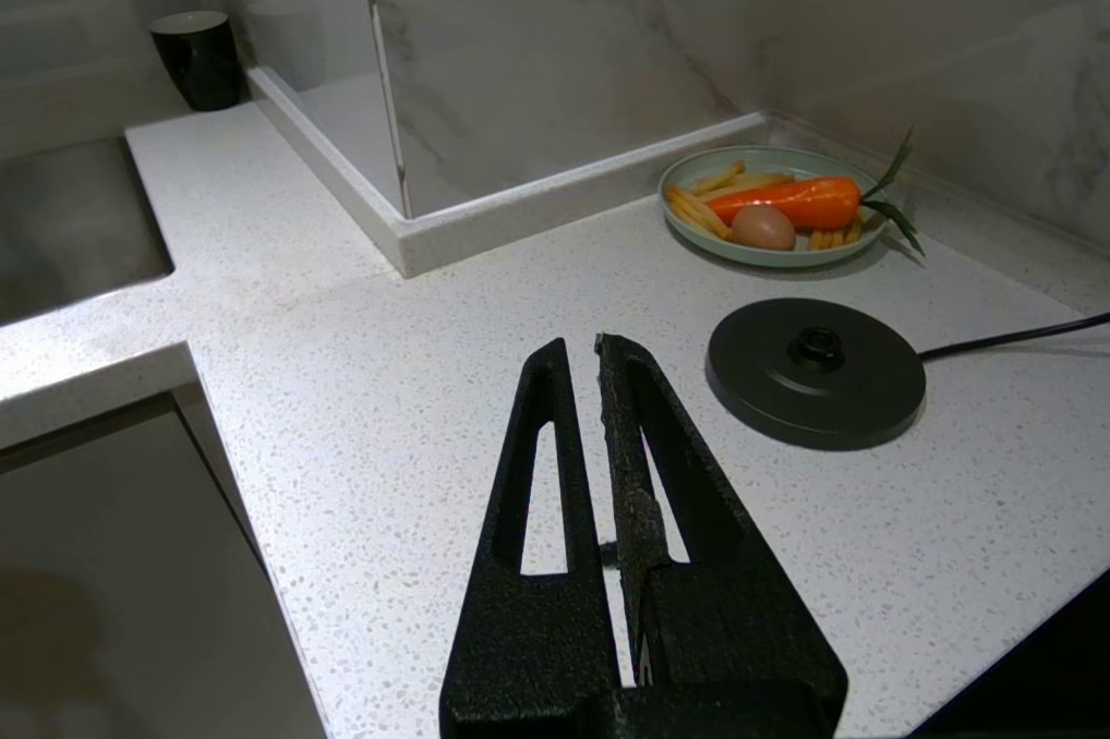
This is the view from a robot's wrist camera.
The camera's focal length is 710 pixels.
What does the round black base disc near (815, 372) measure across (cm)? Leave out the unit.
13.4
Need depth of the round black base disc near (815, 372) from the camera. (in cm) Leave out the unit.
45.2
